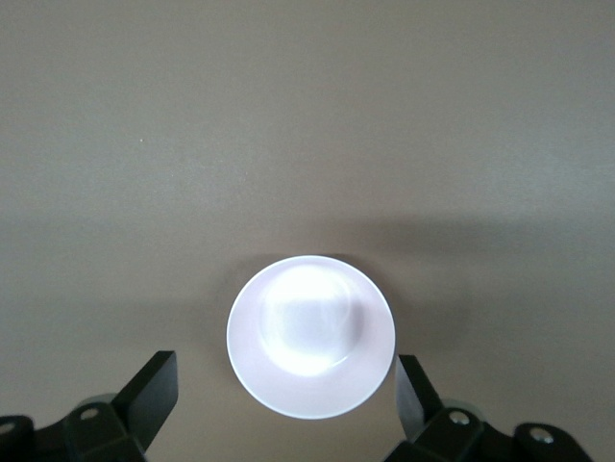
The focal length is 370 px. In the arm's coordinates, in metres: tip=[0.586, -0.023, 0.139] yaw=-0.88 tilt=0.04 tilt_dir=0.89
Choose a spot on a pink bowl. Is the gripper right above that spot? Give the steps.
Pink bowl: at (309, 337)
Going straight down, the gripper lands at: (299, 304)
Offset right in the image ≈ 0.008 m
Offset up in the image ≈ -0.028 m
Image right, in the arm's axes = (cos(yaw), sin(yaw)) = (cos(-0.88), sin(-0.88)) = (0.637, -0.771)
Image up, in the arm's axes = (-sin(yaw), cos(yaw)) = (0.771, 0.637)
Move = offset right * image right + offset up * image up = 0.008 * (0.637, -0.771) + (-0.028) * (0.771, 0.637) = (-0.016, -0.024) m
Target = tip + move = (0.586, -0.023) + (-0.016, -0.024) = (0.570, -0.047) m
Length of the move = sqrt((-0.016)^2 + (-0.024)^2) = 0.029 m
Lined up (within 0.02 m)? 0.029 >= 0.02, so no
